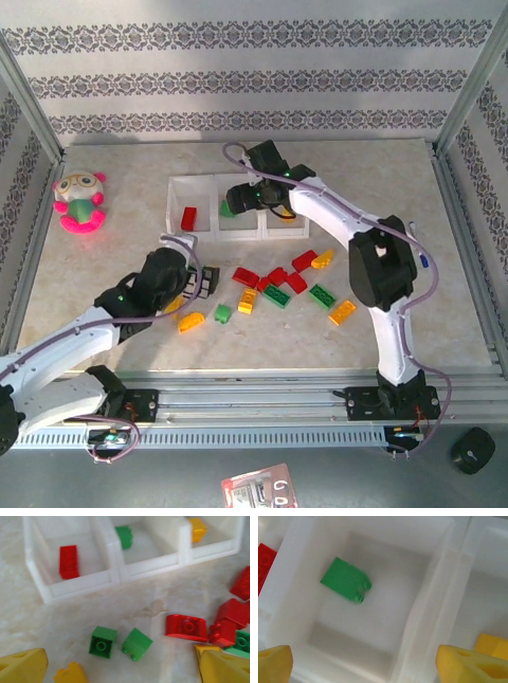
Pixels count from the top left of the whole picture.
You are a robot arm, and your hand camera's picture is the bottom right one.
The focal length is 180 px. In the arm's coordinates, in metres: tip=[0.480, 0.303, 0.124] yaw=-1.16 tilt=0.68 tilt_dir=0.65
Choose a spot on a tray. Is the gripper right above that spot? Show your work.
Tray: at (445, 566)
Going straight down, the gripper lands at: (382, 638)
Error right in the picture ≈ 0.051 m
Error up in the picture ≈ 0.053 m
Picture right, in the arm's axes = (cos(yaw), sin(yaw)) = (cos(-1.16), sin(-1.16)) = (0.399, -0.917)
Picture up, in the arm's axes = (-sin(yaw), cos(yaw)) = (0.917, 0.399)
Move = error right × picture right + error up × picture up = 0.051 × (0.399, -0.917) + 0.053 × (0.917, 0.399) = (0.069, -0.026) m
Goal = tip + move = (0.480, 0.303) + (0.069, -0.026) = (0.549, 0.277) m
Distance to move = √(0.069² + (-0.026)²) = 0.074 m
Lined up (within 0.02 m)? 0.074 ≥ 0.02, so no
